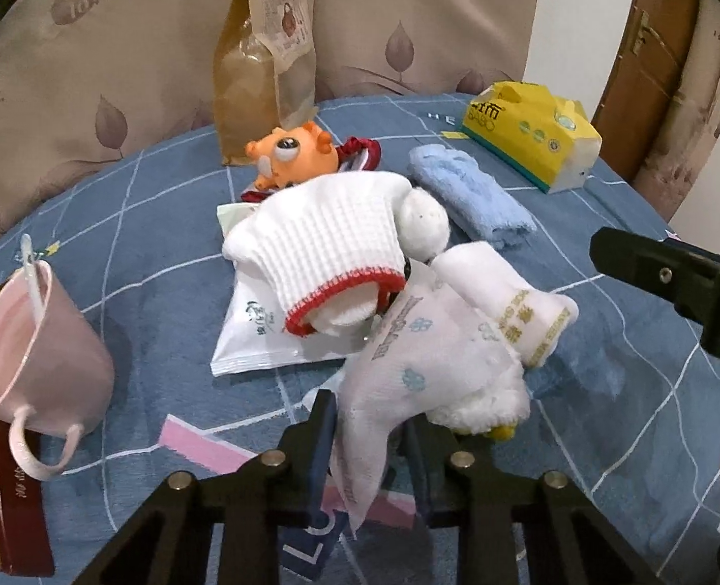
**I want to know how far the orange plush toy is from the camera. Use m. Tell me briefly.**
Estimated at 0.180 meters.

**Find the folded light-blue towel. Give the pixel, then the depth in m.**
(469, 195), 0.214 meters

